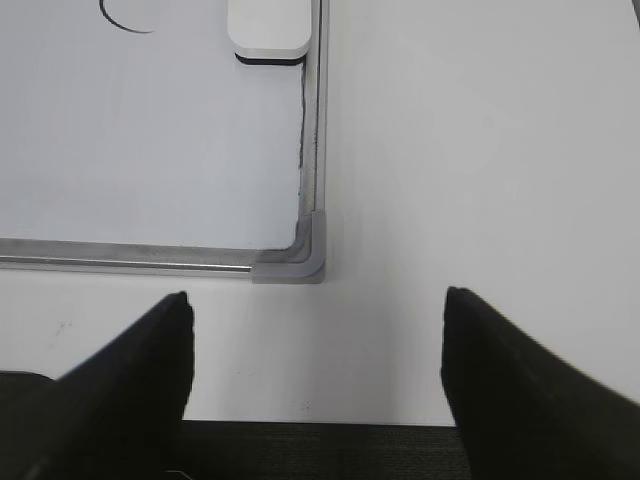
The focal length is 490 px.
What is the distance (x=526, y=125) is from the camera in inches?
14.70

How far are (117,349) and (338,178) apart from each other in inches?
10.61

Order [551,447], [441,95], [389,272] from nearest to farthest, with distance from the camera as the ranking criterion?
[551,447] < [389,272] < [441,95]

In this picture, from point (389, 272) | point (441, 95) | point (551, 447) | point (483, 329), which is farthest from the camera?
point (441, 95)

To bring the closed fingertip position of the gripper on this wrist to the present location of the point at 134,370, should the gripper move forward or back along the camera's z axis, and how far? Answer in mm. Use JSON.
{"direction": "back", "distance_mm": 36}

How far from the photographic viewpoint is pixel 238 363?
29.9 cm

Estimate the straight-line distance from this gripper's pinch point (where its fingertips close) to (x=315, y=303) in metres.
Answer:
0.196

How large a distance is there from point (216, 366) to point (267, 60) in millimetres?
221

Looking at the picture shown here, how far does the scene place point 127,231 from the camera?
32.0 centimetres

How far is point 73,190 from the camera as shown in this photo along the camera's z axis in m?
0.329

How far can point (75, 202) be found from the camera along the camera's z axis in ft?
1.069

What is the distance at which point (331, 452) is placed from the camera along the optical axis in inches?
11.18

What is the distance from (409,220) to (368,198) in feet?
0.106

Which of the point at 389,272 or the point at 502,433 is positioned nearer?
the point at 502,433

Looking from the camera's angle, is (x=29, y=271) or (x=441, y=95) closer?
(x=29, y=271)

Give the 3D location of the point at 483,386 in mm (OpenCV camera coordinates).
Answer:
(32, 33, 97)

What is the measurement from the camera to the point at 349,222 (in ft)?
1.106

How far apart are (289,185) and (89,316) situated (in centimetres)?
15.0

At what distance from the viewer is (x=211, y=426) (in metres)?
0.286

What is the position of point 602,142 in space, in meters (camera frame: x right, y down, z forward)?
(0.210, -0.059, 0.371)

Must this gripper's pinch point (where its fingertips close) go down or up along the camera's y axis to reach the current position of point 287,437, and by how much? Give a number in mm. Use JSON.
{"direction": "down", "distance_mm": 99}

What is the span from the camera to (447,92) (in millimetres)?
382

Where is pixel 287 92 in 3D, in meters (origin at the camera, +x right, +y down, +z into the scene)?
(-0.026, -0.096, 0.363)

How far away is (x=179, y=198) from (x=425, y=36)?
235mm

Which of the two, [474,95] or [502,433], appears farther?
[474,95]

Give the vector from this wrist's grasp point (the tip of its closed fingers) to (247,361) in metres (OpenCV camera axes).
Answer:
(-0.044, 0.060, 0.178)

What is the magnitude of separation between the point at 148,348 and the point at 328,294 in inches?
9.08
